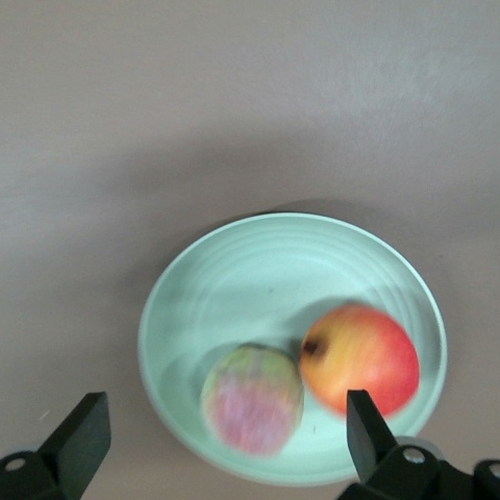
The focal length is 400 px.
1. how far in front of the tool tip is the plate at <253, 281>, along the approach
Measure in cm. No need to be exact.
15
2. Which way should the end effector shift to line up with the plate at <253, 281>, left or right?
right
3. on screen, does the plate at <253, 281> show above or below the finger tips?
above
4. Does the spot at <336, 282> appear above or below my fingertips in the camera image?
above
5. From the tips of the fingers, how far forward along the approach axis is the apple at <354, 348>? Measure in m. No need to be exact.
0.09
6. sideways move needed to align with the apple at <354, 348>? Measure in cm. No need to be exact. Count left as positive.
-7
